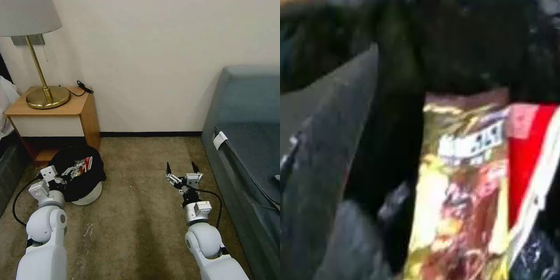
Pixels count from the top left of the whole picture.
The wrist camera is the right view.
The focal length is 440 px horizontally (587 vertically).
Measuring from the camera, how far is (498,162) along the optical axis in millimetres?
353

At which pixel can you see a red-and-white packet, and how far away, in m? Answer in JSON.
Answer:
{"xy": [537, 148], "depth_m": 0.340}

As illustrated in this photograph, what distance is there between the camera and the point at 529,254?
351 mm

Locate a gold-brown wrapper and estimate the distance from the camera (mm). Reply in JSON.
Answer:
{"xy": [459, 211], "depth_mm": 346}

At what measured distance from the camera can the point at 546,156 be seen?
335 millimetres

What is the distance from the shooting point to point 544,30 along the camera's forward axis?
33.2 centimetres

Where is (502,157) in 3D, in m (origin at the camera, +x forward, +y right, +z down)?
(0.353, 0.067, 0.010)

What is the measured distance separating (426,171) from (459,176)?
2.7 cm

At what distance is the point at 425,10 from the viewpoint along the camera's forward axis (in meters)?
0.34

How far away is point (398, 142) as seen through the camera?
397 millimetres

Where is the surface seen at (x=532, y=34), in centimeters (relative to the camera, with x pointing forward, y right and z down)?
(34.0, 9.0, -6.3)

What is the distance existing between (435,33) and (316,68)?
102 mm

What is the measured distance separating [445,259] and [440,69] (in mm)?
116

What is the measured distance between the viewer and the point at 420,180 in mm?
360

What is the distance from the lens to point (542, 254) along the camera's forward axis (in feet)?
1.16
